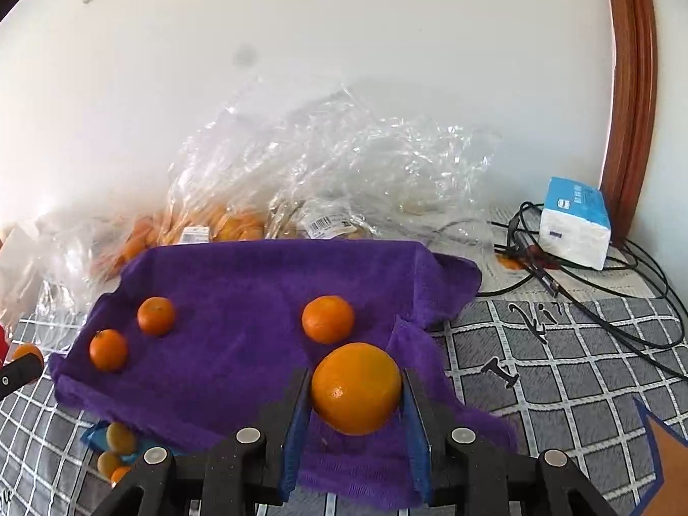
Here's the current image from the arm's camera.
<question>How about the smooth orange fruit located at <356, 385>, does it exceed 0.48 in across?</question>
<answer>Yes.</answer>
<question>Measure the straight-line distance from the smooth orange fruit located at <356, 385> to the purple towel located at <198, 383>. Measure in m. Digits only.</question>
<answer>0.182</answer>
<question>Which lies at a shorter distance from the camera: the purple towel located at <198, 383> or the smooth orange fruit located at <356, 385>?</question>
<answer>smooth orange fruit</answer>
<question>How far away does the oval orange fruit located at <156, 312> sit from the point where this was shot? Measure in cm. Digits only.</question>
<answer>25.2</answer>
